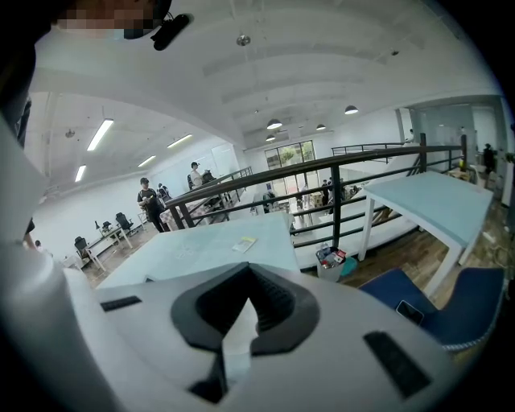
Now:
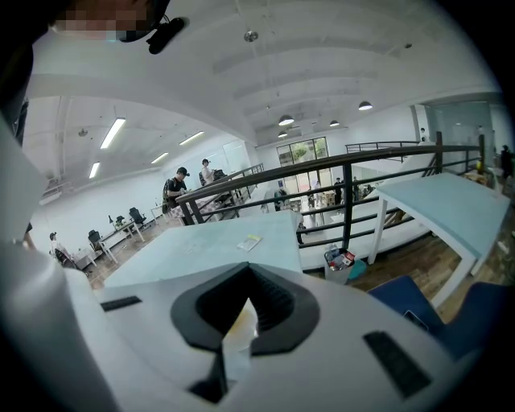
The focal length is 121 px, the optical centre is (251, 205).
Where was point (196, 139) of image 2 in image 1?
[184, 142]
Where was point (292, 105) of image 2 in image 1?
[280, 109]
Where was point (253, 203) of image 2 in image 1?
[242, 206]
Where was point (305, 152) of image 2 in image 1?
[292, 155]
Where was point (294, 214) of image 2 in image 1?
[286, 215]
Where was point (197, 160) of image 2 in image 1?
[185, 163]
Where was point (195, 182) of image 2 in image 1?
[182, 186]
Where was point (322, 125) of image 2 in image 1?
[309, 128]
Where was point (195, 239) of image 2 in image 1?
[187, 243]
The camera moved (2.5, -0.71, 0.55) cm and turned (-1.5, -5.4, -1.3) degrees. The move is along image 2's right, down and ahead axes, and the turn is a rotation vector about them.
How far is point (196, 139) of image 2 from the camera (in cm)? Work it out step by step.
Same point in image 1: (184, 142)
Lens distortion: too large to triangulate
Estimated depth ≈ 445.5 cm
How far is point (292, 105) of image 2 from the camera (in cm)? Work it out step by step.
Same point in image 1: (280, 109)
Lens distortion: too large to triangulate
Estimated depth ≈ 401.6 cm
